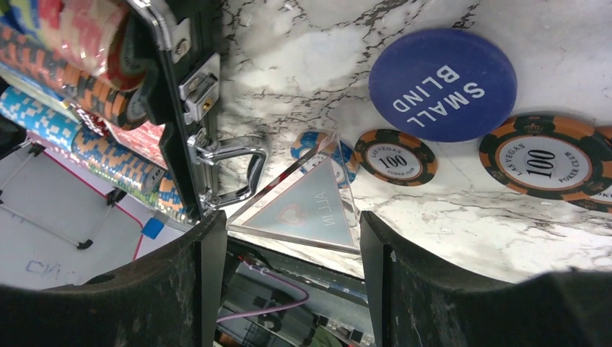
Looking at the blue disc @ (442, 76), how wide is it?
~4.7cm

